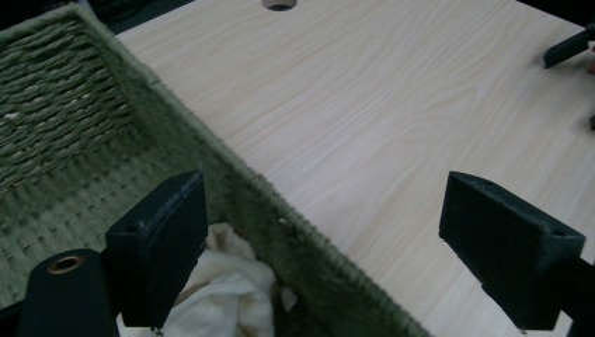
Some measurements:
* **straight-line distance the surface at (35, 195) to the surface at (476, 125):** 41.1 centimetres
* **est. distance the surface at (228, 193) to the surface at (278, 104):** 16.9 centimetres
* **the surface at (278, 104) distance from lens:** 32.0 centimetres
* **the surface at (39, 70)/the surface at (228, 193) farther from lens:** The surface at (39, 70)
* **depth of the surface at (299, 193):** 26.4 centimetres
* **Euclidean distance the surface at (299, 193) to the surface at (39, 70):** 21.3 centimetres
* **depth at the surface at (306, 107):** 31.8 centimetres
